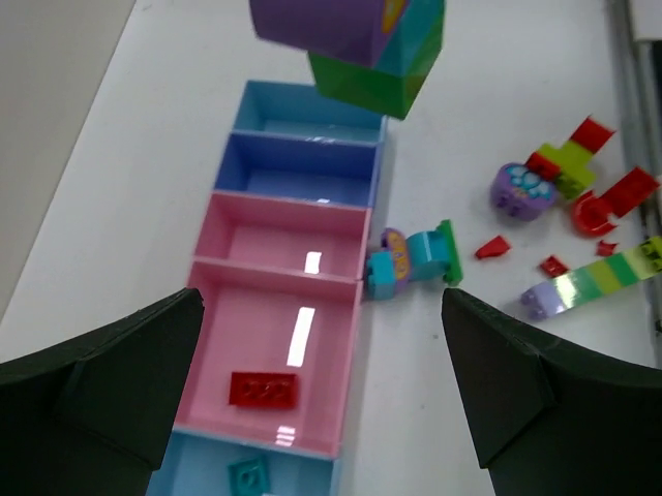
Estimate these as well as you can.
Question: From the camera's perspective, if the gripper moves sideways to knock the teal-on-green lego at column 421, row 257 aside, is the gripper side closest to the teal-on-green lego at column 421, row 257 its left or right?
Answer: Right

Question: With the camera's leftward direction counted as positive, is the sideways correction the gripper needs to line up with the teal-on-green lego at column 421, row 257 negative or positive?
Answer: Negative

